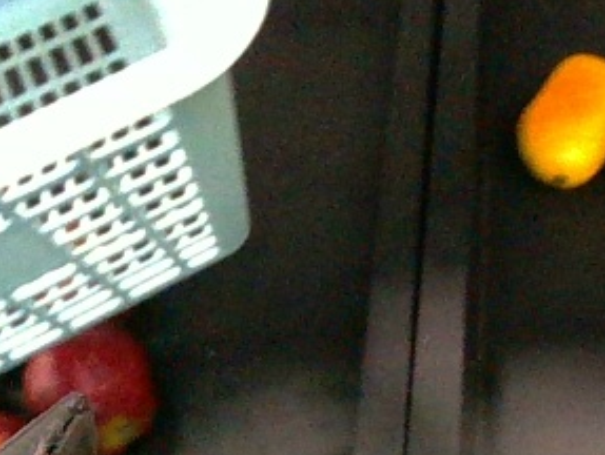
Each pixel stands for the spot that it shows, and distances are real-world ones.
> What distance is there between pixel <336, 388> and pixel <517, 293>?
12.9 centimetres
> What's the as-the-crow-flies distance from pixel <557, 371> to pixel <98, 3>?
34.0 centimetres
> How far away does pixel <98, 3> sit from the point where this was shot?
49.0 centimetres
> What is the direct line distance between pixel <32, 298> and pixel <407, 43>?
40.6 centimetres
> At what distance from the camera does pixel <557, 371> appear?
48.1 centimetres
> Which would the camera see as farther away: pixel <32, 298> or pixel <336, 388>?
Pixel <336, 388>
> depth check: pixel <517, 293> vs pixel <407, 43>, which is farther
Pixel <407, 43>
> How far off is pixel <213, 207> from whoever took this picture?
32.8 centimetres
